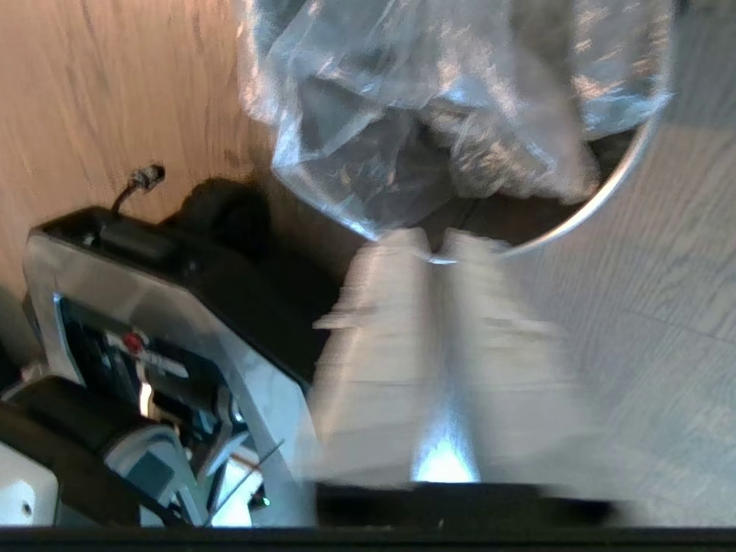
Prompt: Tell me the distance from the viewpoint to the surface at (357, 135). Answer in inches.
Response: Approximately 10.5 in.

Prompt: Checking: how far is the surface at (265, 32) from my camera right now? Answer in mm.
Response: Approximately 262 mm.

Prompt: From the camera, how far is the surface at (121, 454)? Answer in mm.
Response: Approximately 512 mm.

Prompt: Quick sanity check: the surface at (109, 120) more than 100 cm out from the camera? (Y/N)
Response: N.

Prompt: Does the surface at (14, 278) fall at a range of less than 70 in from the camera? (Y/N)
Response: Y.

